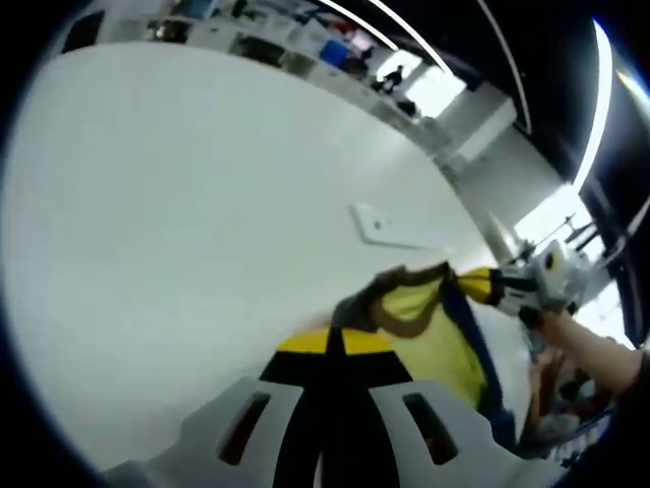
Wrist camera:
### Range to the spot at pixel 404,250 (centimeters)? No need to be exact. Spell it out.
Twenty-eight centimetres

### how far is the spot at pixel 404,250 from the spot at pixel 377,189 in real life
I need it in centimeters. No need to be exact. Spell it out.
Twelve centimetres

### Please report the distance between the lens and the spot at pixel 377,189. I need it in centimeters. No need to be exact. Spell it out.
Thirty-four centimetres

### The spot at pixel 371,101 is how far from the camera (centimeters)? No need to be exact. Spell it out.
One hundred eighty-eight centimetres

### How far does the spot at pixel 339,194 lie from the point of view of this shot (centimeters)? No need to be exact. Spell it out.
Twenty-seven centimetres

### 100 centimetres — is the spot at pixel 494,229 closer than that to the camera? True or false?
False

